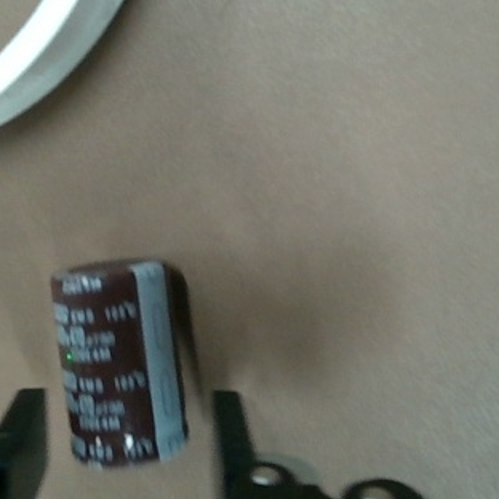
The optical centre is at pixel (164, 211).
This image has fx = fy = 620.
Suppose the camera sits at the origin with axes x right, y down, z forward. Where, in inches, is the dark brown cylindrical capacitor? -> (-0.4, 0.9, 5.6)
